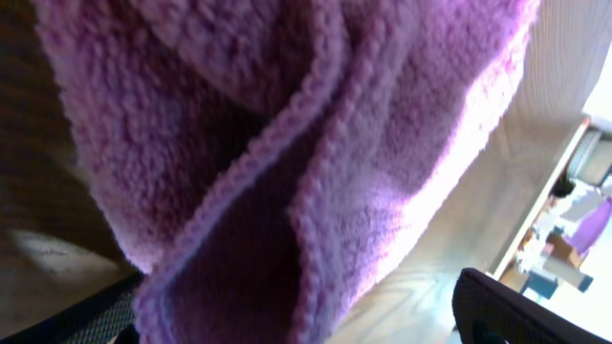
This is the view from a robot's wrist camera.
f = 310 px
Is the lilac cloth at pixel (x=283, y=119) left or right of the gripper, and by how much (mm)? left 4
